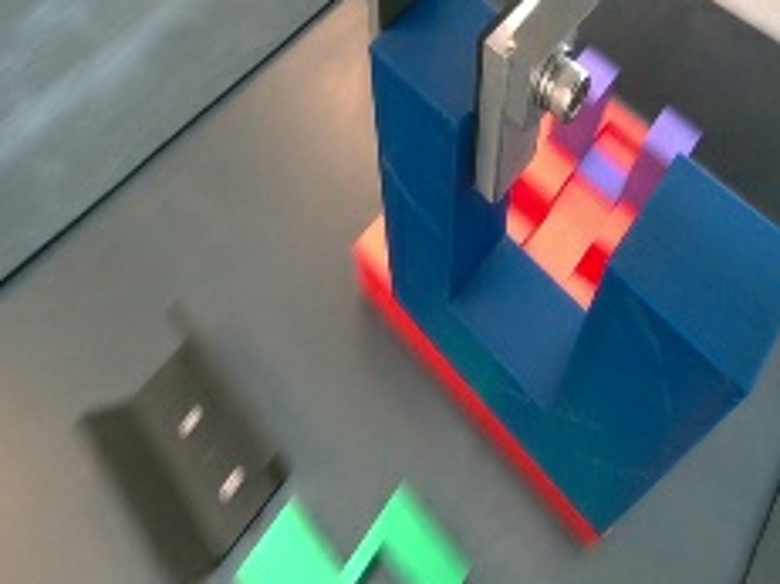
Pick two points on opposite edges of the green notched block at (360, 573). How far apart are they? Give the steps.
Real span ≈ 14.4 cm
Edges: (238, 573), (464, 573)
Span in the image = 464 − 238 = 226 px
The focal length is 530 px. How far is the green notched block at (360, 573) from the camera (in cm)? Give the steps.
Depth = focal length × real span / span in the image = 530 × 14.4 / 226 = 33.8 cm
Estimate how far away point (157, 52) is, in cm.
49.5
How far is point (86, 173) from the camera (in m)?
0.468
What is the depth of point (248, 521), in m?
0.366
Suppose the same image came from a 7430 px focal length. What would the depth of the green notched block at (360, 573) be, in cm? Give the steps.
Depth = focal length × real span / span in the image = 7430 × 14.4 / 226 = 473.4 cm
